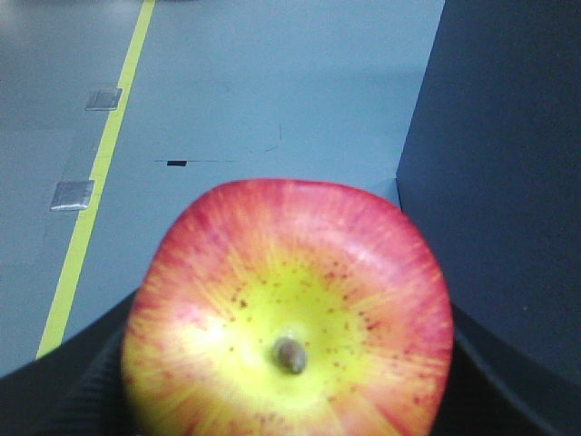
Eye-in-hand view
[INFO] closer to camera (the spot at pixel (449, 191) vs the spot at pixel (415, 44)): The spot at pixel (449, 191).
[INFO] the spot at pixel (430, 192)–the spot at pixel (415, 44) distance: 39 inches.
[INFO] further back: the spot at pixel (109, 345) or the spot at pixel (155, 27): The spot at pixel (155, 27).
[INFO] Euclidean distance the spot at pixel (155, 27) to the spot at pixel (109, 345): 83 inches.
